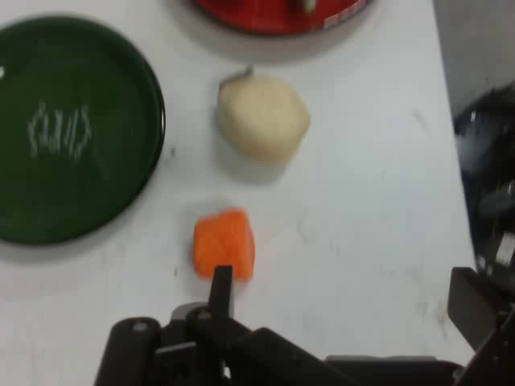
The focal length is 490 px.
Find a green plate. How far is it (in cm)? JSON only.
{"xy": [47, 193], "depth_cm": 45.9}
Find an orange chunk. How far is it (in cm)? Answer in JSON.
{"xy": [225, 244], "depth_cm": 40.8}
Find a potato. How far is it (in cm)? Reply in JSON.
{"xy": [264, 118], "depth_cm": 42.3}
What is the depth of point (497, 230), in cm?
82.1
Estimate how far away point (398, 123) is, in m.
0.485
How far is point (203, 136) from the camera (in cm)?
48.4
